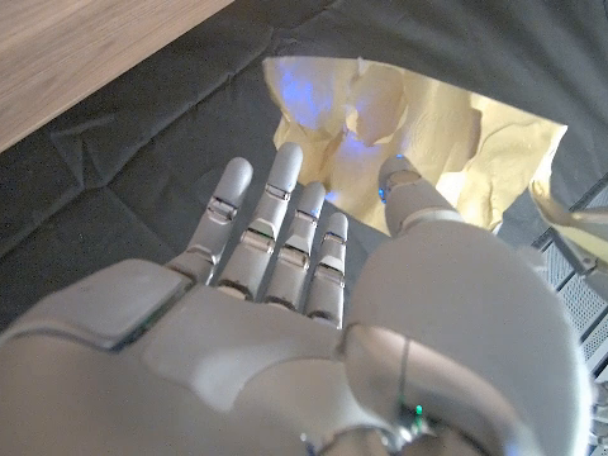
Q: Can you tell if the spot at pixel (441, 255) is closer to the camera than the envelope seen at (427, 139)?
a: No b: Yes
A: b
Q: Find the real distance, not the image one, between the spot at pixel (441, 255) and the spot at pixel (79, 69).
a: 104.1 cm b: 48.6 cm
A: b
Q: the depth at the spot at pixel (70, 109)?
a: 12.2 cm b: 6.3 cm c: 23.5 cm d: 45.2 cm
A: d
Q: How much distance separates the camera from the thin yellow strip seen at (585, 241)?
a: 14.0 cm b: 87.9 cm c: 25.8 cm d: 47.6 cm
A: a
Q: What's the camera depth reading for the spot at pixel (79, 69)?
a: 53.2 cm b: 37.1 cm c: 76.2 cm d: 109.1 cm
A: b
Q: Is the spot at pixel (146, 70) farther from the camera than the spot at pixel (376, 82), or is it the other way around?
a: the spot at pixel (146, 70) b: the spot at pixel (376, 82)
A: a
